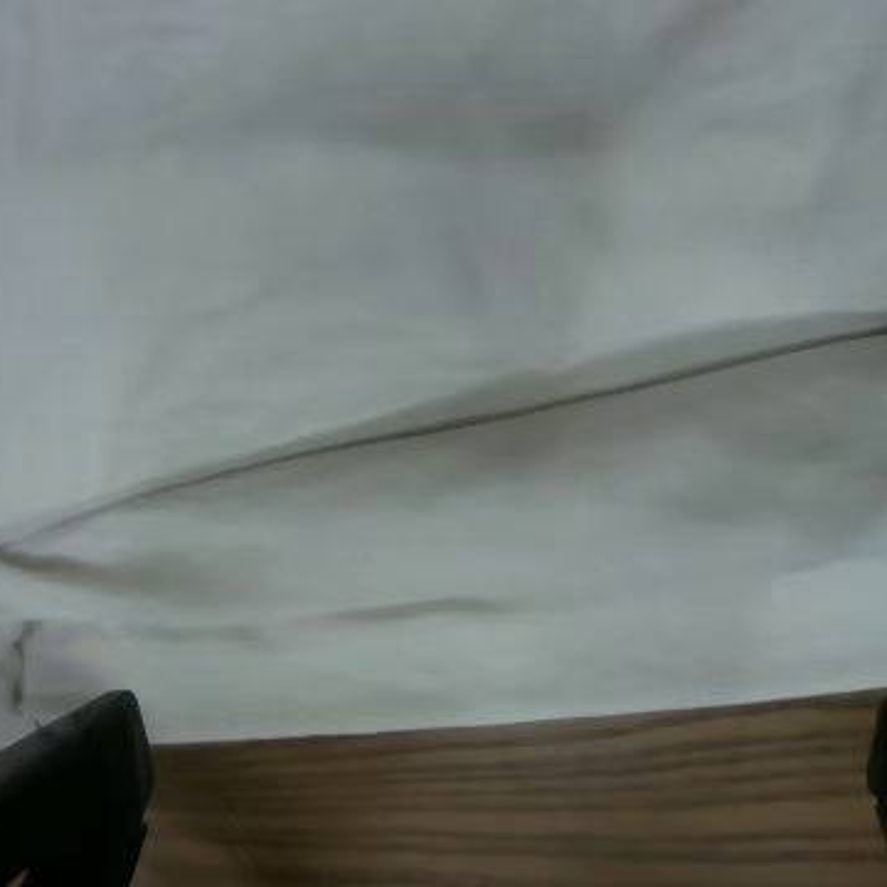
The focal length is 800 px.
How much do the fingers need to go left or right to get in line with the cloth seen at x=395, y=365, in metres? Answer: 0.032 metres left
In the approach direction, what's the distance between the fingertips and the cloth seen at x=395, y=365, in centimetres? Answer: 11.0 centimetres
